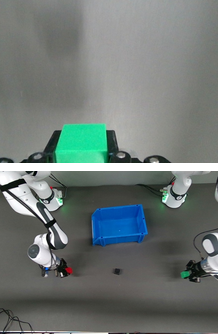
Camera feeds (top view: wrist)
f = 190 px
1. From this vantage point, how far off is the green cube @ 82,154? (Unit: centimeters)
about 12 cm
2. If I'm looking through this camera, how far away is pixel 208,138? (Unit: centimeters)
about 30 cm
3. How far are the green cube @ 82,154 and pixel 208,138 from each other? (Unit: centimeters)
about 25 cm
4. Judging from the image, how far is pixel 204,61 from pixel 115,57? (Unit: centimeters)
about 11 cm
